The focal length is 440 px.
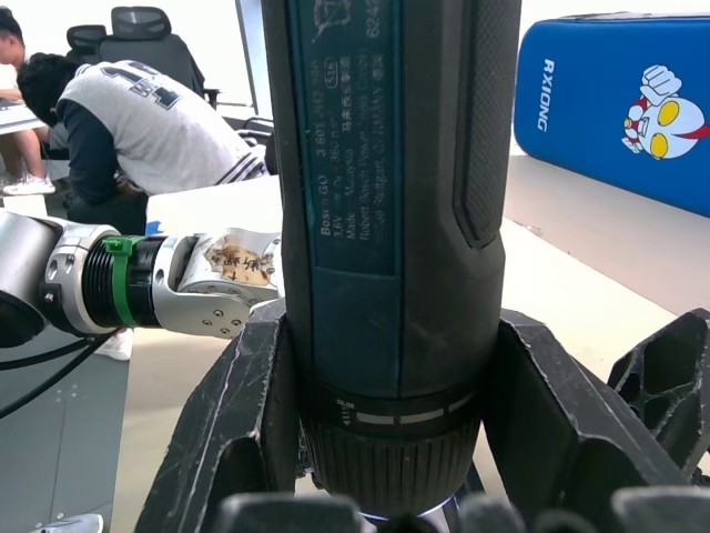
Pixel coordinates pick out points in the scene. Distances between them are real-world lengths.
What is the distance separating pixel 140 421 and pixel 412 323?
275 millimetres

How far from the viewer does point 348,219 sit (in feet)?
0.197

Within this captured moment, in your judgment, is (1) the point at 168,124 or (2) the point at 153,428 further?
(1) the point at 168,124

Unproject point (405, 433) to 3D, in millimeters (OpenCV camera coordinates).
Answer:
(8, 28, 72)

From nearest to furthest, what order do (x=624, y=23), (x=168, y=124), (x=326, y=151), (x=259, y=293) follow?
(x=326, y=151) < (x=259, y=293) < (x=624, y=23) < (x=168, y=124)

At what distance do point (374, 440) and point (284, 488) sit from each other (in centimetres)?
1.8

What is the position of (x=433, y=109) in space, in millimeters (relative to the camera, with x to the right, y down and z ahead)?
(10, -20, 55)

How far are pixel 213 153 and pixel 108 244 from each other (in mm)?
1153

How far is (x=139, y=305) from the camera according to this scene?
0.242 metres

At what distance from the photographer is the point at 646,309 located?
337 mm

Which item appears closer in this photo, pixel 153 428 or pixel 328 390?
pixel 328 390

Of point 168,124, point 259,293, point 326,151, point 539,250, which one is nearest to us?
point 326,151

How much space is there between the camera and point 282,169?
64mm

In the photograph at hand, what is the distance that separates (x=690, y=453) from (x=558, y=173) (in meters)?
0.572

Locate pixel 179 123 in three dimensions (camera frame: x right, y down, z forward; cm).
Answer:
(-51.7, -40.9, 127.1)

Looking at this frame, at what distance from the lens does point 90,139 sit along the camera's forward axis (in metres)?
1.230

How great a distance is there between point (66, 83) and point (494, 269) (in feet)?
5.276

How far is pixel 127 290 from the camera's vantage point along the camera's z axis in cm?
24.0

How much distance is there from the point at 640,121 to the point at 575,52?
0.431ft

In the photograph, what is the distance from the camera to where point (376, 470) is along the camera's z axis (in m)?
0.078

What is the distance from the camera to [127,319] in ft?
0.816

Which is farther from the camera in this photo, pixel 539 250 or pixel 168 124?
pixel 168 124

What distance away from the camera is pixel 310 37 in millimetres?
55
